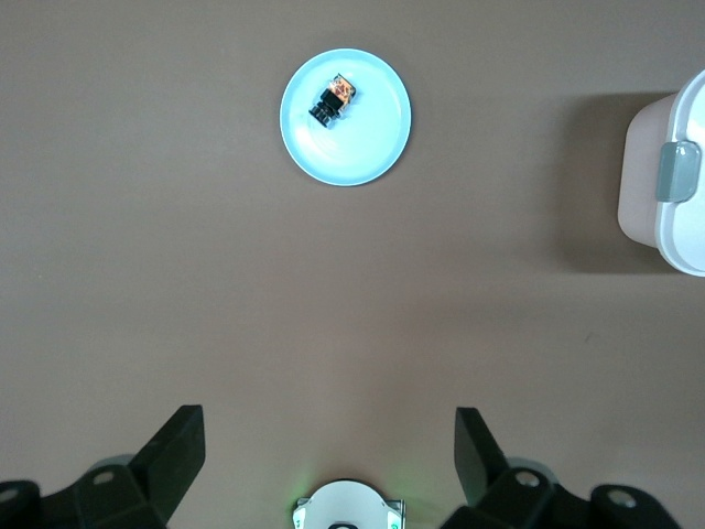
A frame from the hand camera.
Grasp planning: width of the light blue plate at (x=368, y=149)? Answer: about 0.186 m
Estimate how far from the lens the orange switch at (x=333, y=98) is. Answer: about 0.587 m
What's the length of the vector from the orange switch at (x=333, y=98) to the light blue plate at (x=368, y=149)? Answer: about 0.086 m
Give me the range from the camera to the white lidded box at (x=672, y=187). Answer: about 0.469 m
